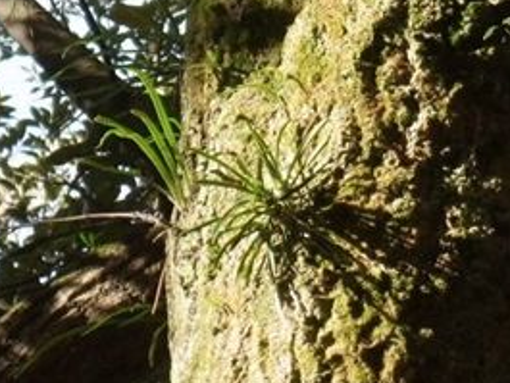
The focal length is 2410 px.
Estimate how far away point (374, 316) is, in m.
3.303
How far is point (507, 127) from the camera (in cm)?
339.1
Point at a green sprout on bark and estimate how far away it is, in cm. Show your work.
Location: (272, 201)
Opposite edges: (247, 281), (291, 124)
Size in pixels = √((291 - 247)² + (281 - 124)²) = 163 px
True size ≈ 23.0 cm
Distance = focal length · true size / size in pixels = 2410 · 23.0 / 163 = 340.1 cm
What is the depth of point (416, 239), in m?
3.323
